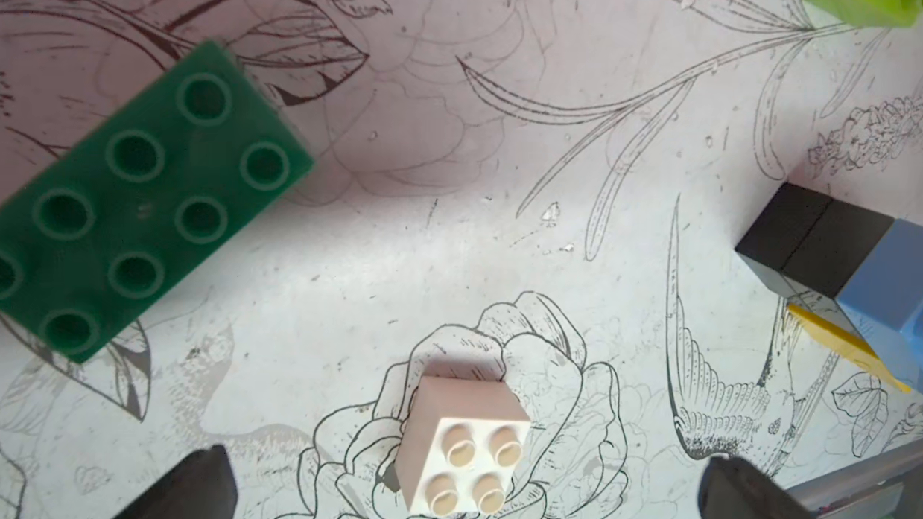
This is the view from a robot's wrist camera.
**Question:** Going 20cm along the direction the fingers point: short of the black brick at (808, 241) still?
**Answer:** No.

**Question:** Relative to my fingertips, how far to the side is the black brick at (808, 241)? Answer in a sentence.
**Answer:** The TCP must translate sideways to align with the black brick at (808, 241), by 4.7in right.

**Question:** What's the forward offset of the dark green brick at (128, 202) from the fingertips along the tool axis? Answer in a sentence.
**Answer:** The remaining forward travel before the fingers are even with the dark green brick at (128, 202) is 1.0in.

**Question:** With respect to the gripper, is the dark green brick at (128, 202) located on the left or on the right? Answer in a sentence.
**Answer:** To line up with the dark green brick at (128, 202), the gripper must shift left.

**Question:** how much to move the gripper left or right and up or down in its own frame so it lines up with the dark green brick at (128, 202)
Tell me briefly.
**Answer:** It's 2.6in left and 1.7in up in the gripper's frame.

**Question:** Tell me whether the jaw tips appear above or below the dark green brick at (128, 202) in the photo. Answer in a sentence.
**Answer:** The jaw tips appear below the dark green brick at (128, 202) in the photo.

